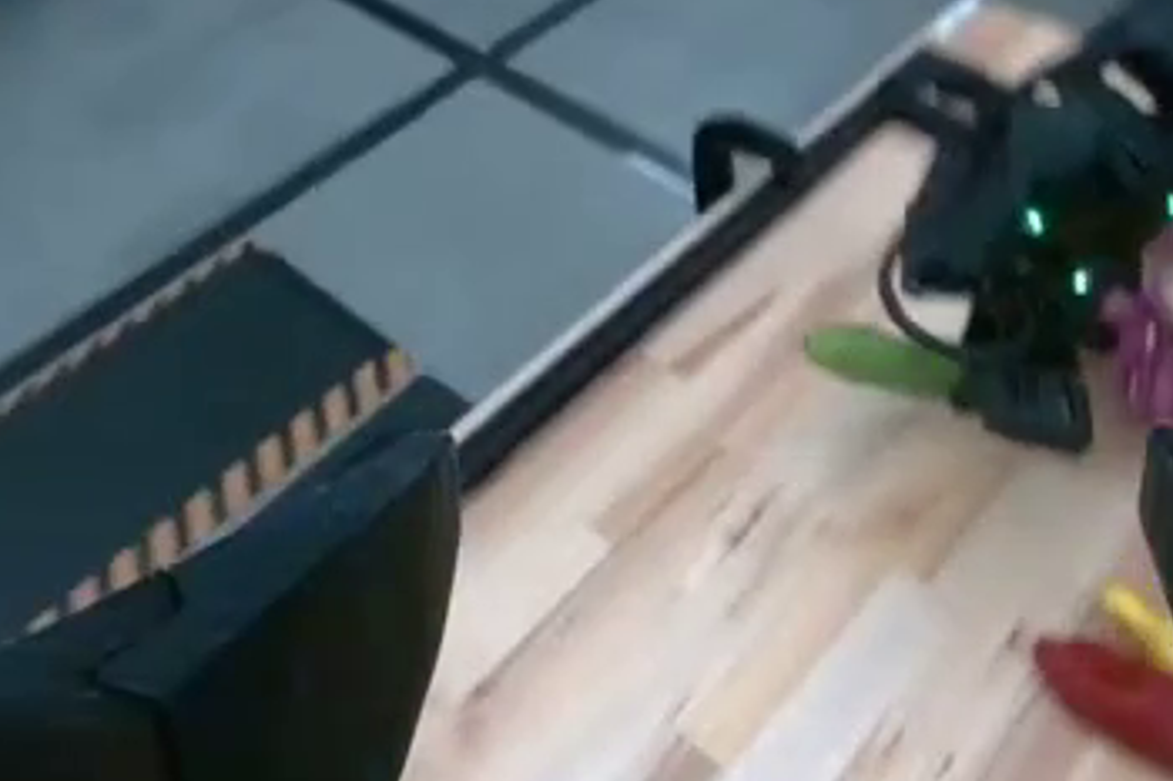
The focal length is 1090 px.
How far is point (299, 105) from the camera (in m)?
2.32
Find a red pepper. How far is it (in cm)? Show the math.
Location: (1127, 698)
Edge pixels: (1133, 752), (1171, 677)
Span in the image = √((1171 - 1133)² + (752 - 677)²) = 84 px
Real span ≈ 4.1 cm
Depth = focal length × real span / span in the image = 1090 × 4.1 / 84 = 53.2 cm
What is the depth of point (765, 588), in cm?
60.6
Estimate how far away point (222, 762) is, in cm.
6.4
